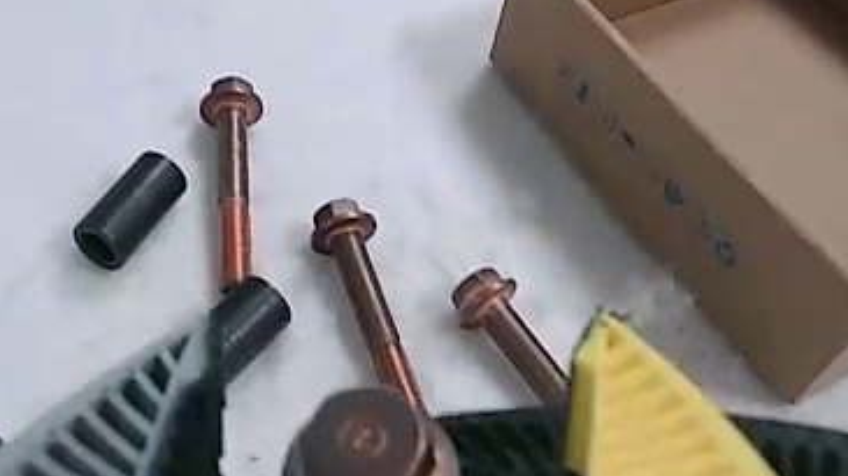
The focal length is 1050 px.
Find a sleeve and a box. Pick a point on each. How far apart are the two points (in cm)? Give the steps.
Sleeve: pixel (126, 210), depth: about 30.5 cm
Box: pixel (665, 196), depth: about 31.2 cm
Offset in the image plane: about 15.9 cm
Depth offset = 31.2 - 30.5 = 0.7 cm
Straight-line distance = sqrt(offset in the image plane^2 + depth offset^2) = sqrt(15.9^2 + 0.7^2) = 15.9 cm
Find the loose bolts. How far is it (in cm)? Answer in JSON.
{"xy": [363, 289], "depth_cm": 29.8}
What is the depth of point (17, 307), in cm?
29.9
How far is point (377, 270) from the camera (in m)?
0.315
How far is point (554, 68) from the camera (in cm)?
34.3
